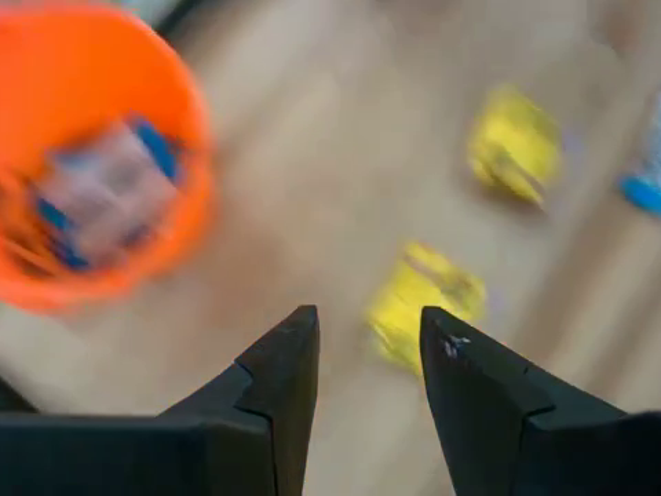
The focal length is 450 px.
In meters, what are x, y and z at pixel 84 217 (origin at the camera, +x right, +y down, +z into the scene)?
(-0.154, -0.019, 0.280)

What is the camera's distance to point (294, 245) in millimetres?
315

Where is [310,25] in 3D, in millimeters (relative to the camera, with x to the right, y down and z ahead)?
(-15, -172, 345)

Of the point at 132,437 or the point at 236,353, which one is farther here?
the point at 236,353

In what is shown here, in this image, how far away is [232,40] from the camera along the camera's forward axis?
0.341 metres

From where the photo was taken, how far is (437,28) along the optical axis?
0.347m

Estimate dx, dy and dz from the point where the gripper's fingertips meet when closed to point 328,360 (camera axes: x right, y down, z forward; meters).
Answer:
(-0.012, 0.056, 0.193)

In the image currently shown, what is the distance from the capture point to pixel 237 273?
1.021 feet

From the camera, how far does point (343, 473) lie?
0.952 feet

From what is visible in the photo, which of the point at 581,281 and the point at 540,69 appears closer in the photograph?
the point at 581,281

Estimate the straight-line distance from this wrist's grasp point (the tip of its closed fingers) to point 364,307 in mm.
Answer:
201

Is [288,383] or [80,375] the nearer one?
[288,383]

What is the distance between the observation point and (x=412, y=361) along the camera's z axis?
296 millimetres

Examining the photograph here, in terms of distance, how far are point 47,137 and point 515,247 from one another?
323 mm

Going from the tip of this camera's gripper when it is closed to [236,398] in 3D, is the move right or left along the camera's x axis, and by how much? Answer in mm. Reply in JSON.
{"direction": "left", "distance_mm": 24}

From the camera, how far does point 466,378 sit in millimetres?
76

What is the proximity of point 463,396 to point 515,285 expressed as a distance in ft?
0.851

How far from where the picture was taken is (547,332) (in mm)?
309

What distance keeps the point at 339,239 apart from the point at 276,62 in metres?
0.144

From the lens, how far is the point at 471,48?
345 mm

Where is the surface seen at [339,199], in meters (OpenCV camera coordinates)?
(0.007, -0.035, 0.322)

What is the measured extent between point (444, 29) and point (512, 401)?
35.0cm

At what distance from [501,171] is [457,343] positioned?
0.823 feet

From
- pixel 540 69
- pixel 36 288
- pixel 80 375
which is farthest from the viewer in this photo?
pixel 540 69

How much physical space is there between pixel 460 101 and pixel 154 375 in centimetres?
29.5

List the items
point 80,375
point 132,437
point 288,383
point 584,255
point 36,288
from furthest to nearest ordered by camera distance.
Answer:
point 584,255 > point 80,375 > point 36,288 > point 288,383 > point 132,437

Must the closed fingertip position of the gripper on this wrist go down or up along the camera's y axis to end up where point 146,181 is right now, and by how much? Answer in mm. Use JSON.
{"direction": "up", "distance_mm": 62}
